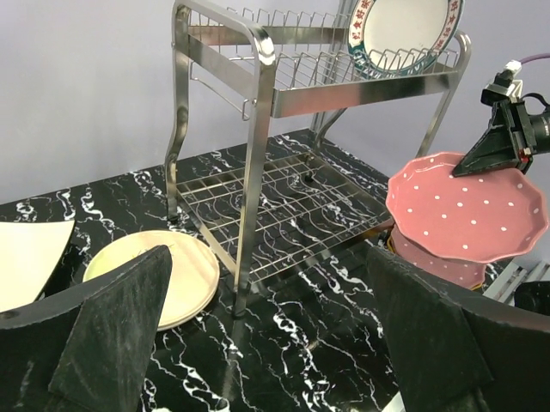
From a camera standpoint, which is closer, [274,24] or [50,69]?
[50,69]

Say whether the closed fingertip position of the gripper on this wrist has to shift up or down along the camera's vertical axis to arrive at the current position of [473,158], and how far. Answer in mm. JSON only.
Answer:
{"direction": "up", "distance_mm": 94}

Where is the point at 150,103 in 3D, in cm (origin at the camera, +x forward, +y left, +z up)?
(74.0, 27.8, 23.5)

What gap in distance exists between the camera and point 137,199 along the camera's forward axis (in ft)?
2.385

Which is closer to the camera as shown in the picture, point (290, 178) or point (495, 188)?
point (495, 188)

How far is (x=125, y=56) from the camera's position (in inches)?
25.47

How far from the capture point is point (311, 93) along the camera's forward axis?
357 mm

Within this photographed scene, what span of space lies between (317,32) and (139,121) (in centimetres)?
42.6

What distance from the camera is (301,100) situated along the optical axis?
35.5 cm

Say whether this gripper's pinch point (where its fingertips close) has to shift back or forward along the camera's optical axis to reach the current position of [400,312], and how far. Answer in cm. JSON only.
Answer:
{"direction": "back", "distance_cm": 3.8}

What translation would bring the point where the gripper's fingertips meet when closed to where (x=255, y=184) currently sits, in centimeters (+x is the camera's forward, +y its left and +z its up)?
(24.5, 2.2, 4.8)

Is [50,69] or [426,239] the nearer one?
[426,239]

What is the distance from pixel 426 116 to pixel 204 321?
736 mm

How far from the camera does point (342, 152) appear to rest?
104.7 centimetres

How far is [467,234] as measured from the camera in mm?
439

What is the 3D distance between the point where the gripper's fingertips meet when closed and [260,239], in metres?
0.544

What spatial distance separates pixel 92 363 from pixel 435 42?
1.990 ft

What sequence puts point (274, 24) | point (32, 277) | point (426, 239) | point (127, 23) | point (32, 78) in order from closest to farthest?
point (426, 239) < point (32, 277) < point (32, 78) < point (127, 23) < point (274, 24)

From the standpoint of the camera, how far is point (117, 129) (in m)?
0.724

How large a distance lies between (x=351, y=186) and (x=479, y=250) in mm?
491

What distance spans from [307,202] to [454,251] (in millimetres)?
424

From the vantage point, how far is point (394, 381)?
49.6 cm

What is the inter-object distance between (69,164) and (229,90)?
41.0 centimetres

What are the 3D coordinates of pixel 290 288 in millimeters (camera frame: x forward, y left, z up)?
(603, -26, -143)

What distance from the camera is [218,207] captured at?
74.6 cm

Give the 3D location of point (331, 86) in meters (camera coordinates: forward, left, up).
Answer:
(0.368, -0.061, 0.136)

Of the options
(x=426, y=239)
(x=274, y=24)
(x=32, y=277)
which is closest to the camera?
(x=426, y=239)
